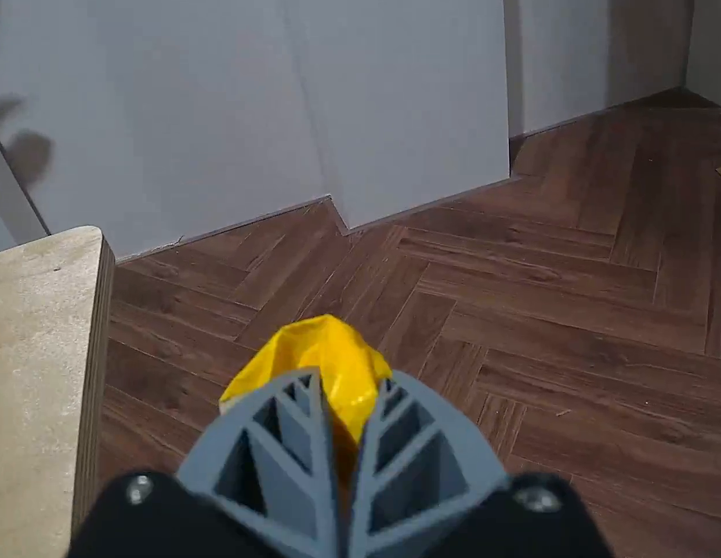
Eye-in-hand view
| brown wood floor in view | yes |
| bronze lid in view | no |
